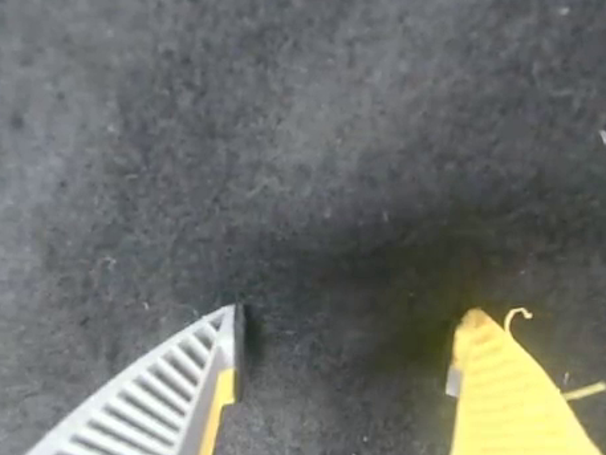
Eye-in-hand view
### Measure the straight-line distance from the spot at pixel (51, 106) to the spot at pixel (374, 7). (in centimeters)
7.3 cm

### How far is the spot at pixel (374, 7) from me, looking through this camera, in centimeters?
12.0 cm

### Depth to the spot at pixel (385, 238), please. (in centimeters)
13.2 cm

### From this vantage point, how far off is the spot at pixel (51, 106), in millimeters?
134 mm

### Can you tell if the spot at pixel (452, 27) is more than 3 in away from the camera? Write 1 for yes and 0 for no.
1

